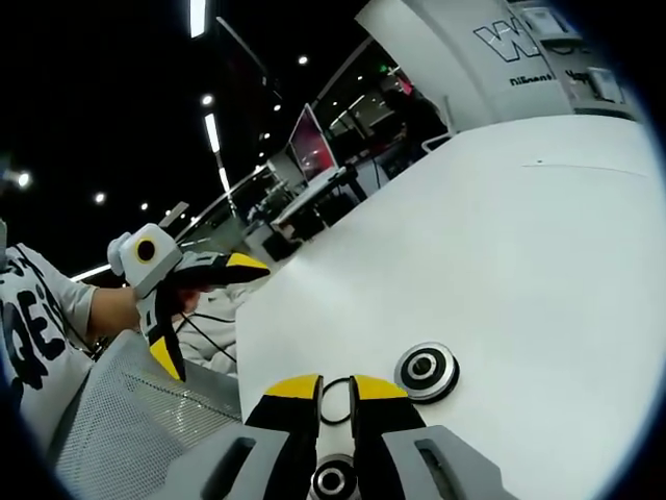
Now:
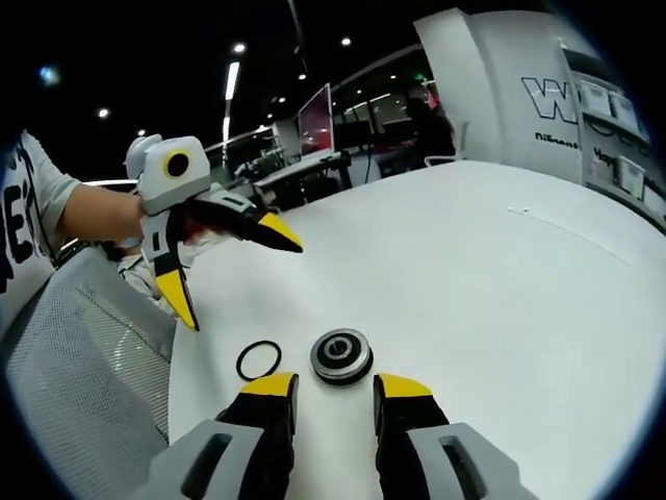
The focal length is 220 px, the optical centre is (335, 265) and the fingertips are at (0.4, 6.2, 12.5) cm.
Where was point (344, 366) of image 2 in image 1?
[432, 384]
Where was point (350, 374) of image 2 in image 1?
[439, 391]
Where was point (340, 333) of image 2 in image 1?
[420, 350]
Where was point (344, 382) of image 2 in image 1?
[433, 400]
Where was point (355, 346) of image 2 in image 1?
[439, 360]
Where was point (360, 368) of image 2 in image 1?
[448, 382]
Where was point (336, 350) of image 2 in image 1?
[420, 369]
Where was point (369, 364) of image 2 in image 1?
[456, 375]
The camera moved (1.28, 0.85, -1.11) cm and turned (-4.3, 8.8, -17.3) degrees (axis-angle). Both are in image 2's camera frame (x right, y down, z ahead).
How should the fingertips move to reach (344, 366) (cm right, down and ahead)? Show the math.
In image 1: (432, 384)
Lens distortion: too large to triangulate
Estimated depth ≈ 13.2 cm
Right of the camera ≈ 0.6 cm
Down from the camera ≈ 6.5 cm
Offset = (right, down, depth) - fingertips = (0.6, 6.5, 13.2) - (0.4, 6.2, 12.5) = (0.2, 0.3, 0.7) cm
Is that point where the fingertips would close? maybe
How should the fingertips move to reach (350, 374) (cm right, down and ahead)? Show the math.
In image 1: (439, 391)
Lens distortion: too large to triangulate
Estimated depth ≈ 12.9 cm
Right of the camera ≈ 1.0 cm
Down from the camera ≈ 6.9 cm
Offset = (right, down, depth) - fingertips = (1.0, 6.9, 12.9) - (0.4, 6.2, 12.5) = (0.6, 0.7, 0.4) cm
Is that point where the fingertips would close? yes
